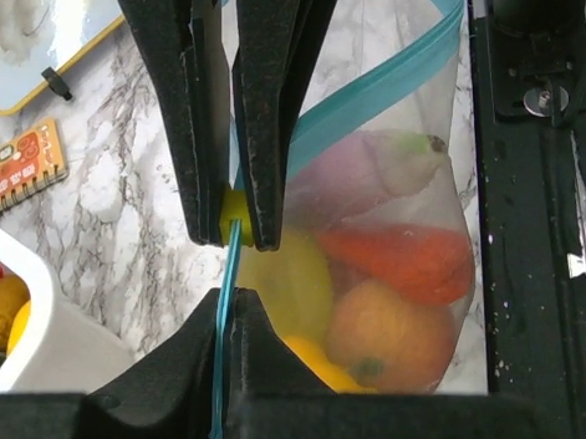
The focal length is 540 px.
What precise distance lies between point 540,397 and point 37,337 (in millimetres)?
294

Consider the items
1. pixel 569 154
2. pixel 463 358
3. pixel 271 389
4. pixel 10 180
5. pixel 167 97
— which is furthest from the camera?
pixel 10 180

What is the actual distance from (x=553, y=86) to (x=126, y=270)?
0.368 meters

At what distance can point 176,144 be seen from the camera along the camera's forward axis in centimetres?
11.7

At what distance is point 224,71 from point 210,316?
0.179 ft

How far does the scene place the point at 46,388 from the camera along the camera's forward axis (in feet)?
0.967

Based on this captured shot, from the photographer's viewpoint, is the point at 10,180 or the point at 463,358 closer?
the point at 463,358

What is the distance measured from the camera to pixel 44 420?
3.1 cm

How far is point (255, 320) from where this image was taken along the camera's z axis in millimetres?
115

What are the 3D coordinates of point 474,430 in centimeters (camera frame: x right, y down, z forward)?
(1.1, 1.3, 3.3)

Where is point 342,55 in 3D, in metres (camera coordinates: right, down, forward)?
(0.044, -0.149, 0.497)

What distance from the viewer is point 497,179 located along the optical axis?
404 mm

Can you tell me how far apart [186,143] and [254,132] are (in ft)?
0.050

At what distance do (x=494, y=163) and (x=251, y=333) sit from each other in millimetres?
348

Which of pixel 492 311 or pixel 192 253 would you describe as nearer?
pixel 492 311

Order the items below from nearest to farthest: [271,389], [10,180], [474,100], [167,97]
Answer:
[271,389] < [167,97] < [474,100] < [10,180]

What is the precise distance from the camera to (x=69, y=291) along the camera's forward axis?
1.502 feet

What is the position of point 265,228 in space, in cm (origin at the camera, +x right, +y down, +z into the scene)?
(-0.7, 0.2, 12.7)

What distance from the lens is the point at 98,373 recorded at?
0.355 metres

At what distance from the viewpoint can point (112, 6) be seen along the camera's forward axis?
0.564 m

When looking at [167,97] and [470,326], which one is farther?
[470,326]

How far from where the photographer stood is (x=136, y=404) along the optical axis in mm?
71

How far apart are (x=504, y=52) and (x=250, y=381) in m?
0.432
